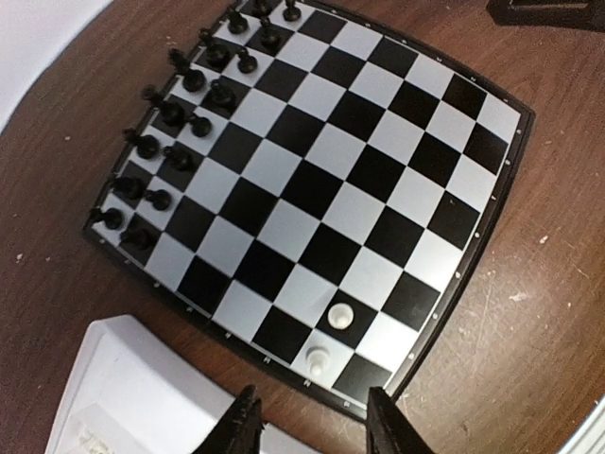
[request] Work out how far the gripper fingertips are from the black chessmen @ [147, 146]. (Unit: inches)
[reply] 8.4 inches
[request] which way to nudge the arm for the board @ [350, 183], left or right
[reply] Right
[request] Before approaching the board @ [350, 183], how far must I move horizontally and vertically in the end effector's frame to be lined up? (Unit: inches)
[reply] Right: 0.9 inches / up: 1.3 inches
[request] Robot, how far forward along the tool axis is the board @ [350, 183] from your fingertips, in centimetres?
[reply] 14.3 centimetres
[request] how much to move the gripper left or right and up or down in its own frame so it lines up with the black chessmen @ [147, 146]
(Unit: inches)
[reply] Left: 5.0 inches / up: 2.4 inches
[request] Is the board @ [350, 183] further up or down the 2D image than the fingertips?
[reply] Up
